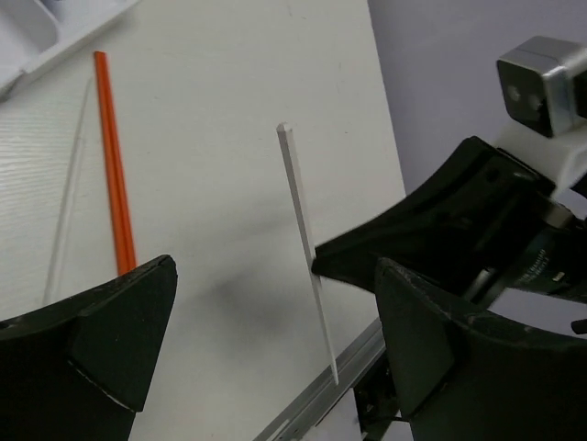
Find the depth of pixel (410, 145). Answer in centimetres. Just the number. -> 75.8
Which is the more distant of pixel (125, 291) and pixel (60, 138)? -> pixel (60, 138)
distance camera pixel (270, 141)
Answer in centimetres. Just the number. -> 42.3
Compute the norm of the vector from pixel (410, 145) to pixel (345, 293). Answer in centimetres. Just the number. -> 40.1
